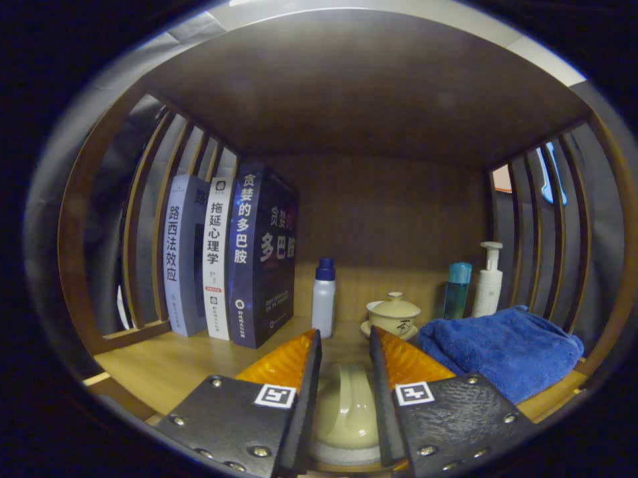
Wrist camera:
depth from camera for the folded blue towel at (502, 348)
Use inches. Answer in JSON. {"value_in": 5.2}
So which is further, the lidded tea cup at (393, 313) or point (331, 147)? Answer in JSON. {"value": "point (331, 147)"}
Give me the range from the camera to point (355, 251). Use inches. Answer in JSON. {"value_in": 15.6}
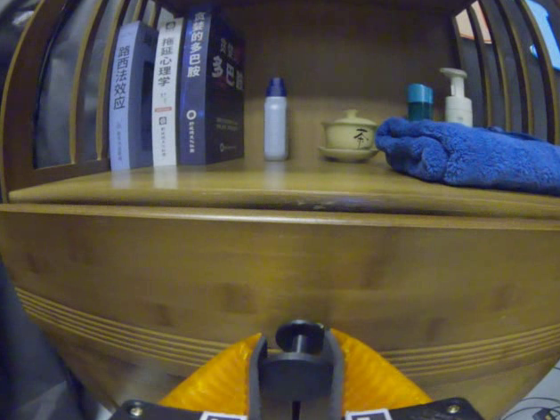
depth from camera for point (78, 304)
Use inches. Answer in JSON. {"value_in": 6.5}
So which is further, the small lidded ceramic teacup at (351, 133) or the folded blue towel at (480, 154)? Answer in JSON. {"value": "small lidded ceramic teacup"}
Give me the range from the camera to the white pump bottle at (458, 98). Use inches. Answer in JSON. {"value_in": 14.0}
